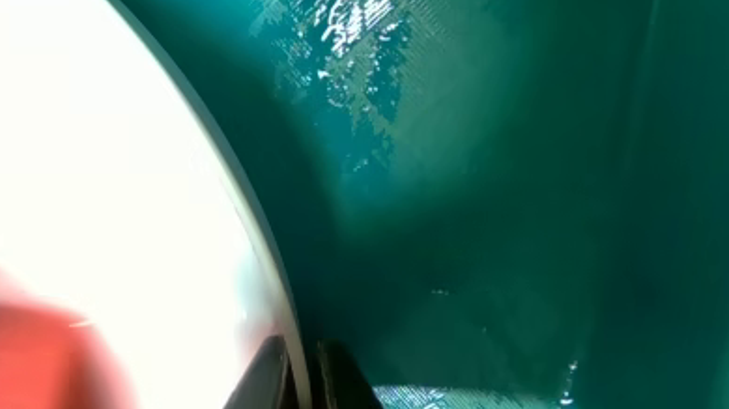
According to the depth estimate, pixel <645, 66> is 78 mm from the camera.
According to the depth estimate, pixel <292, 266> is 95 mm from the camera.
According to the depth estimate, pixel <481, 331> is 95 mm from the camera.
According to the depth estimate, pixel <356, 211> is 91 mm from the camera.
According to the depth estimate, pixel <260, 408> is 71 mm from the camera.
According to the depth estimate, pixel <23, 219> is 96 mm from the camera.
